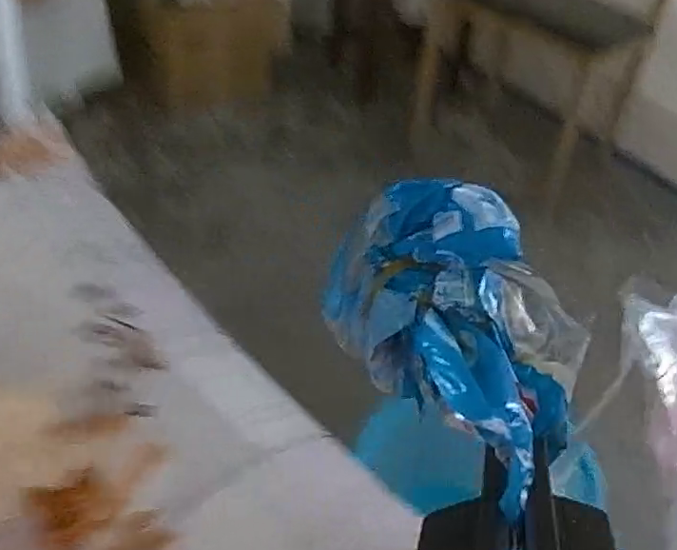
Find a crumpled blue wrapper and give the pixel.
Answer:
(434, 290)

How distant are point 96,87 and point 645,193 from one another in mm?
1466

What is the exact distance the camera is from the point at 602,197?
4.127 ft

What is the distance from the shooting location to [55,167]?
43.2cm

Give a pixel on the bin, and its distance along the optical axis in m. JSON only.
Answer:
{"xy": [410, 461], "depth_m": 0.614}

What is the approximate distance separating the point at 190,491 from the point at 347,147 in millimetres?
1126

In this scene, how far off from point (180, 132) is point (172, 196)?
0.807ft

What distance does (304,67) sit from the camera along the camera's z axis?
5.263 feet

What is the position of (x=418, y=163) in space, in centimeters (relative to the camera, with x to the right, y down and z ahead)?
(17.2, -24.9, 128.4)

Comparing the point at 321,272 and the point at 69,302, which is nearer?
the point at 69,302

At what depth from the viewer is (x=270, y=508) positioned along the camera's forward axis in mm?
246

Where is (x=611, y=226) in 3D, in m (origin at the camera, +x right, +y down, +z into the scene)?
(0.592, -0.113, 1.181)

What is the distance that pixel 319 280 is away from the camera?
3.296 ft

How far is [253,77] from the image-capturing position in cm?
146.1

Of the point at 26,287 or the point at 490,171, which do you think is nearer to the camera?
the point at 26,287

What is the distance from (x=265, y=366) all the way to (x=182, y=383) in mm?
582

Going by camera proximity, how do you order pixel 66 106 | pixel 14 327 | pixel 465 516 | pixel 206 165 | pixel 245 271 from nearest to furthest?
pixel 465 516, pixel 14 327, pixel 245 271, pixel 206 165, pixel 66 106

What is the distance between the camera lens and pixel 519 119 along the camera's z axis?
149.0cm

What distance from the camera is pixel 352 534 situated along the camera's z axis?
24.0 centimetres
